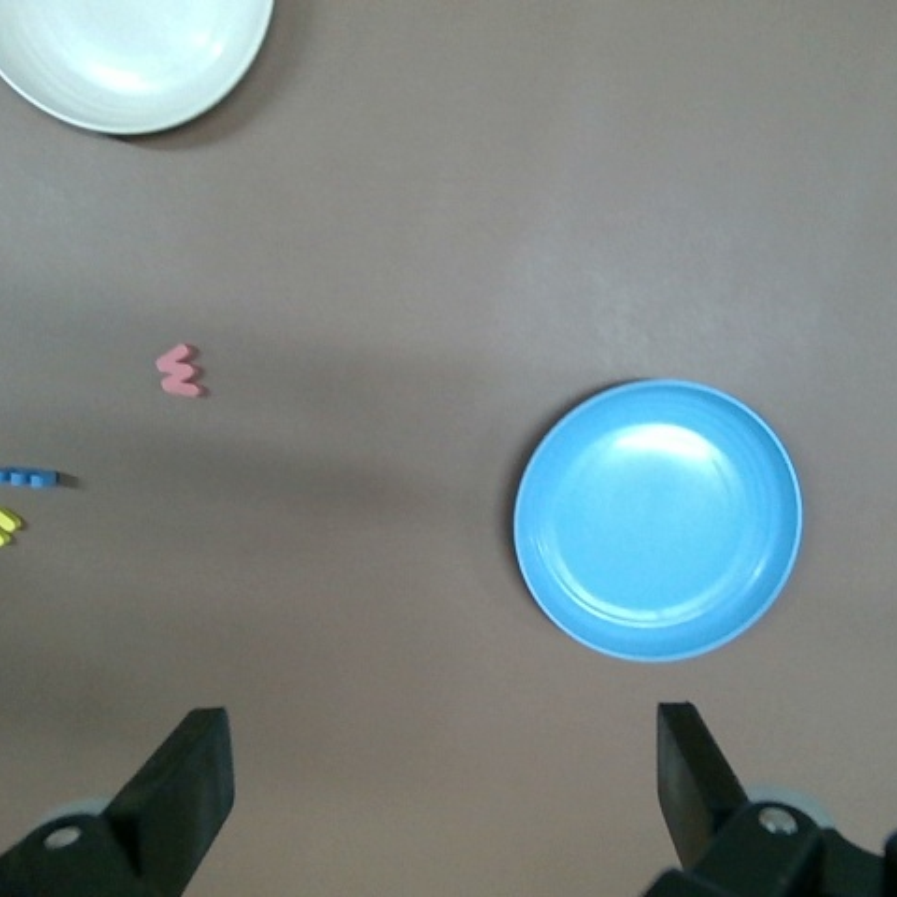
i need the depth for the blue plate at pixel (658, 509)
A) 510 mm B) 926 mm

A

Exercise: find the lateral displacement from the fingertips to the blue plate at pixel (658, 509).
A) right 130 mm B) left 130 mm

A

